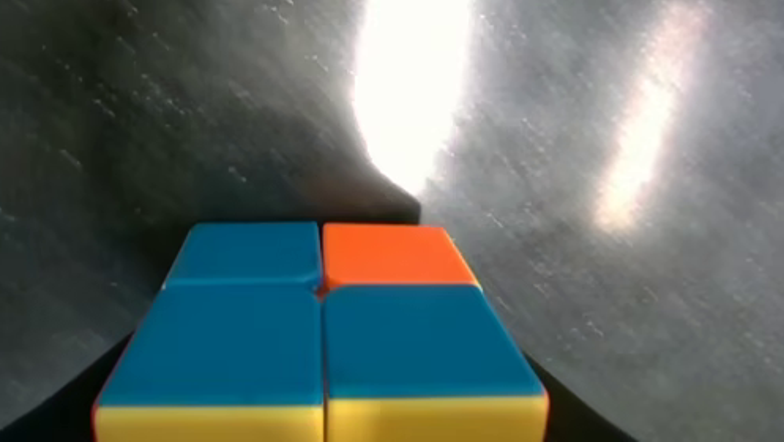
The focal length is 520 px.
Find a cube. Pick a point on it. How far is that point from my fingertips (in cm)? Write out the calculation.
Where the fingertips would meet: at (332, 316), depth ≈ 9.8 cm
Cube: at (433, 381), depth ≈ 6.2 cm
Ahead = object depth - fingertip depth = 6.2 - 9.8 = -3.6 cm
Right of the fingertips ≈ 1.2 cm
Down from the fingertips ≈ -0.3 cm
Distance = √(ahead² + right² + down²) = √((-3.6)² + 1.2² + (-0.3)²) = 3.8 cm
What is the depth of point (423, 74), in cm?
9.4
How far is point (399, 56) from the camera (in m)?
0.09
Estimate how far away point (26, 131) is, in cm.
8.6
